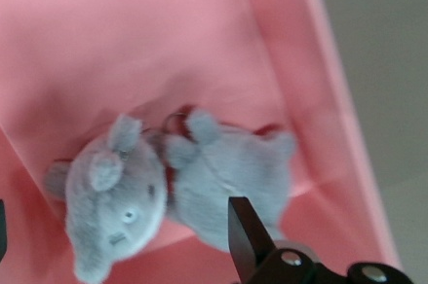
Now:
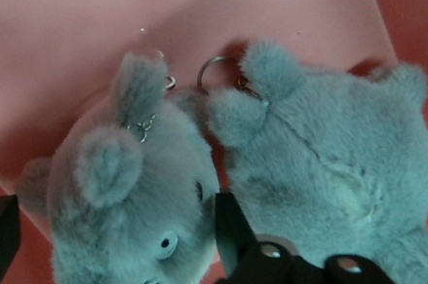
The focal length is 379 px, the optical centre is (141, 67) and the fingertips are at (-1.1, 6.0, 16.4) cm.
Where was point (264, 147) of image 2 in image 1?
[192, 171]
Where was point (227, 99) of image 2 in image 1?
[175, 141]
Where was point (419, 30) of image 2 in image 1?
[300, 113]
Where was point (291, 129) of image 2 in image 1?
[206, 163]
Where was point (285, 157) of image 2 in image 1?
[202, 177]
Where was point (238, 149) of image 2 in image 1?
[179, 170]
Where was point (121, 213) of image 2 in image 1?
[108, 196]
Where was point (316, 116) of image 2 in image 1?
[222, 156]
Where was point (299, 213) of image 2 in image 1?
[205, 210]
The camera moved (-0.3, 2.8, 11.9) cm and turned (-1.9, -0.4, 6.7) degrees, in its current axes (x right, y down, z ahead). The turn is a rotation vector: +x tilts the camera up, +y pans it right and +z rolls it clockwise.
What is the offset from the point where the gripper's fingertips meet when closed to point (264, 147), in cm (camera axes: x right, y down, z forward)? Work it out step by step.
Same point in image 1: (192, 171)
Lens distortion: small
Without the rotation = (192, 171) rotated by (1.9, 0.4, -6.7) degrees = (205, 151)
Shift in x = 205 - 264 = -59 px
Pixels from centre = 205 - 141 = 64 px
Depth = (focal length · move right - pixels from centre · move ahead) / shift = (379 · (-0.3) - 64 · 11.9) / (-59) = (-113.7 - 761.6) / (-59) = -875.3 / (-59) = 14.8 cm
Right of the camera = (x - centre x) · depth / focal length = (264 - 141) · 14.8 / 379 = 4.8 cm
Down from the camera = (y - centre y) · depth / focal length = (147 - 67) · 14.8 / 379 = 3.1 cm
From the fingertips = (right, down, depth) - fingertips = (4.8, 3.1, 14.8) - (-1.1, 6.0, 16.4) = (5.9, -2.9, -1.6) cm
Between the fingers? no
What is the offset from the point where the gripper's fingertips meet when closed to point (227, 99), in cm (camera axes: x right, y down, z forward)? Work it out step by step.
Same point in image 1: (175, 141)
Lens distortion: small
Without the rotation = (175, 141) rotated by (1.9, 0.4, -6.7) degrees = (185, 124)
Shift in x = 185 - 227 = -42 px
Pixels from centre = 185 - 141 = 44 px
Depth = (focal length · move right - pixels from centre · move ahead) / shift = (379 · (-0.3) - 44 · 11.9) / (-42) = (-113.7 - 523.6) / (-42) = -637.3 / (-42) = 15.2 cm
Right of the camera = (x - centre x) · depth / focal length = (227 - 141) · 15.2 / 379 = 3.4 cm
Down from the camera = (y - centre y) · depth / focal length = (99 - 67) · 15.2 / 379 = 1.3 cm
From the fingertips = (right, down, depth) - fingertips = (3.4, 1.3, 15.2) - (-1.1, 6.0, 16.4) = (4.5, -4.7, -1.2) cm
Between the fingers? no
